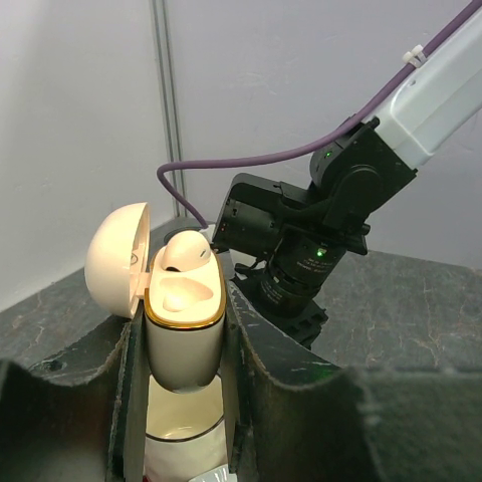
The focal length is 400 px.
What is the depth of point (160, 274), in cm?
11.8
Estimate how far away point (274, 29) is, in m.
0.74
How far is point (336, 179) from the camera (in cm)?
31.5
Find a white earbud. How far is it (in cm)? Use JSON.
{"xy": [188, 251], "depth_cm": 12.5}
